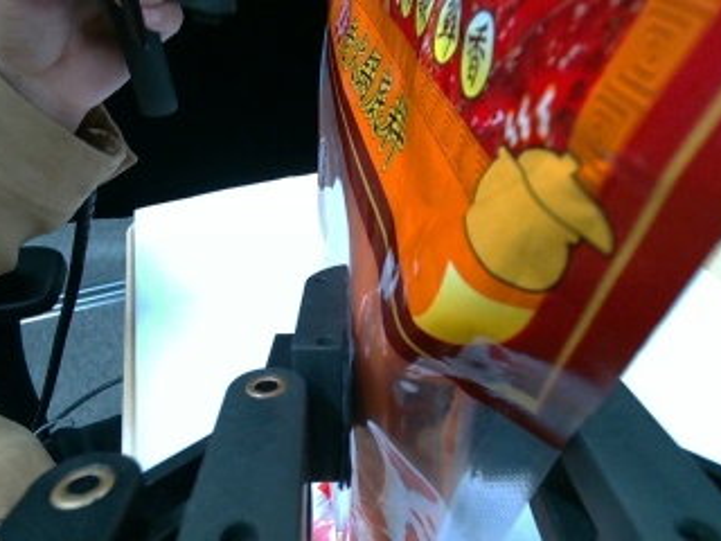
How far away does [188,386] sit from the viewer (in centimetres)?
37.6

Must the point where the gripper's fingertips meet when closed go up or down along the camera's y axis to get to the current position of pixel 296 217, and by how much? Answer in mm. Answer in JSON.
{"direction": "up", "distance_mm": 63}

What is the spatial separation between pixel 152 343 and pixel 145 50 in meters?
0.23

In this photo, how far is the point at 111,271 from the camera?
1.46m

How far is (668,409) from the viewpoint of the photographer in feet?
1.15

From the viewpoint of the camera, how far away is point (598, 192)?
1.41 inches

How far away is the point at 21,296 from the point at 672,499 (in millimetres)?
493

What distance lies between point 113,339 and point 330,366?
1368 mm

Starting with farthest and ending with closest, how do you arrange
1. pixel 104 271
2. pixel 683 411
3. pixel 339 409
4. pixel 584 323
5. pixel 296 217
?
pixel 104 271, pixel 296 217, pixel 683 411, pixel 339 409, pixel 584 323

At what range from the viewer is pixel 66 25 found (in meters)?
0.28

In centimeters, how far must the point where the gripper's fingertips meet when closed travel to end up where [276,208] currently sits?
44.2

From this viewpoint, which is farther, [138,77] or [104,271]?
[104,271]

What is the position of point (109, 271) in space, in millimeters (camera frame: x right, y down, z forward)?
(-753, 4, 1457)

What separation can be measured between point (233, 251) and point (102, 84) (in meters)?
0.20

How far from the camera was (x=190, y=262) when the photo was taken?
47.7 cm

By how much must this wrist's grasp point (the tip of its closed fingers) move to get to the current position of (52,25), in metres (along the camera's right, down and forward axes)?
(-0.185, -0.148, 0.166)

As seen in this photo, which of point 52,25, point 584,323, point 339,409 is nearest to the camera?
point 584,323

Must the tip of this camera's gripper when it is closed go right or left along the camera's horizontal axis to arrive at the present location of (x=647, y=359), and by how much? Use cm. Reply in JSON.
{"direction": "right", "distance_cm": 21.5}

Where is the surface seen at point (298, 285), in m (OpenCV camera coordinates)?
(-0.057, 0.013, 0.450)

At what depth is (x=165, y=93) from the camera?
1.017 ft

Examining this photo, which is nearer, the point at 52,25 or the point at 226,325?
the point at 52,25

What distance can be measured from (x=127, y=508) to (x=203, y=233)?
1.585ft

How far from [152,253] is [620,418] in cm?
49.1

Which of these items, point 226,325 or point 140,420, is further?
point 226,325

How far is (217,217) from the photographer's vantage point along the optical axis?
1.726 feet

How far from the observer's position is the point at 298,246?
1.605 feet

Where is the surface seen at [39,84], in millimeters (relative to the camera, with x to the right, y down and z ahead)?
(-199, -115, 299)
